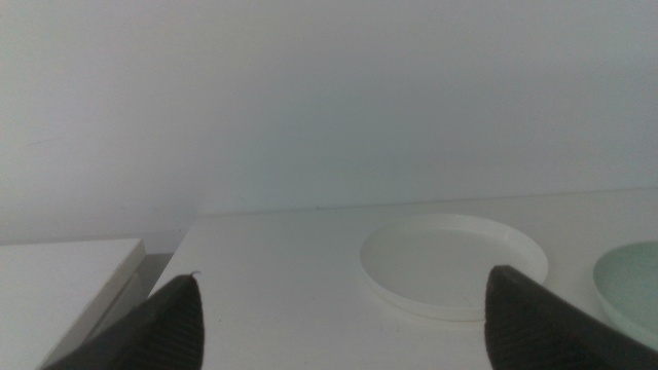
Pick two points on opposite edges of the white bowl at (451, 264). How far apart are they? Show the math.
Real size ~ 18.0 cm
Opposite edges: (360, 262), (547, 273)
Size in pixels = sqrt((547 - 360)**2 + (273 - 262)**2) = 187 px
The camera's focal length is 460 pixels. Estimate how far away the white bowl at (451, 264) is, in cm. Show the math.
Distance = focal length * real size / size in pixels = 460 * 18.0 / 187 = 44.3 cm
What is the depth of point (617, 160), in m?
0.629
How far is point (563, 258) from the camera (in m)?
0.484
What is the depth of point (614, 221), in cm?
55.0
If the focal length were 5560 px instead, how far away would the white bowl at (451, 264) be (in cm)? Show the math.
Distance = focal length * real size / size in pixels = 5560 * 18.0 / 187 = 535.2 cm
